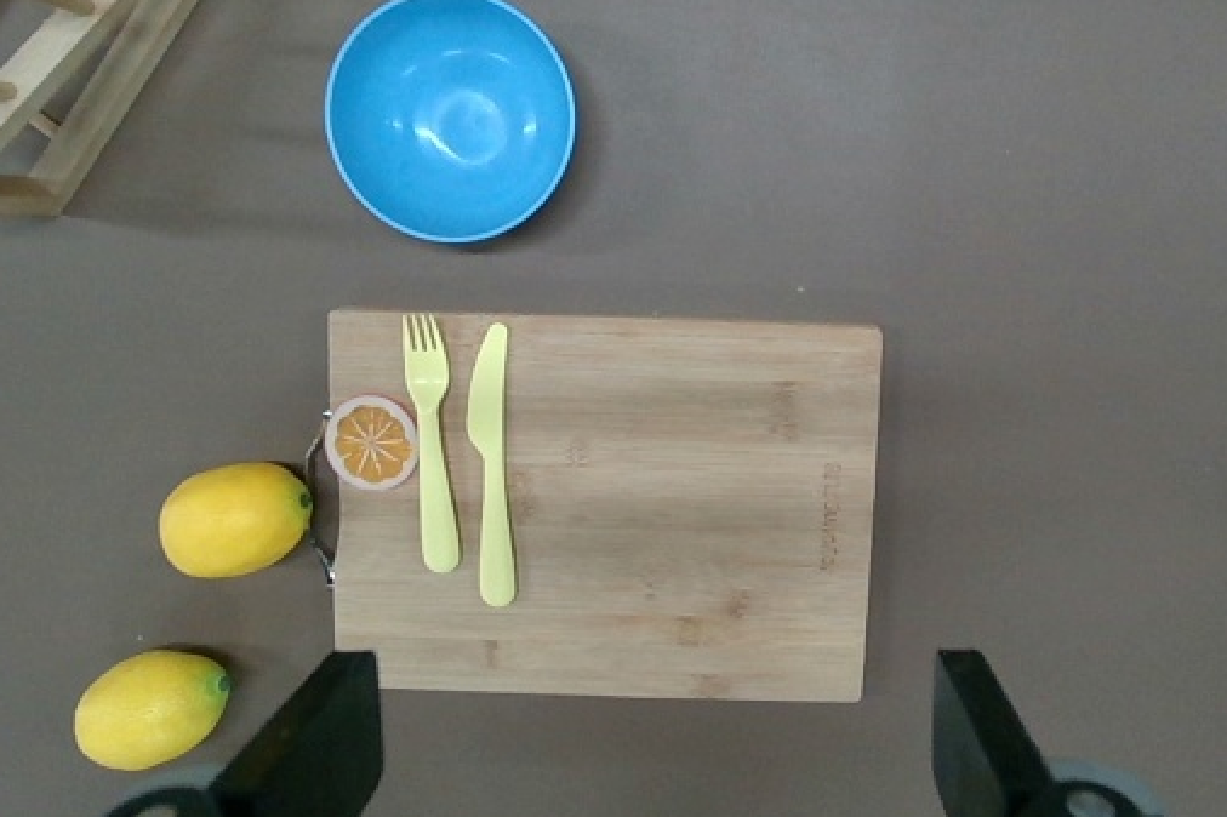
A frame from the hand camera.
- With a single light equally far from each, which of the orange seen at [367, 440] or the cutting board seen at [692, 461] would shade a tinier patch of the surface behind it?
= the orange
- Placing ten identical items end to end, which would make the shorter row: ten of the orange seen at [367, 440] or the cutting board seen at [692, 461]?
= the orange
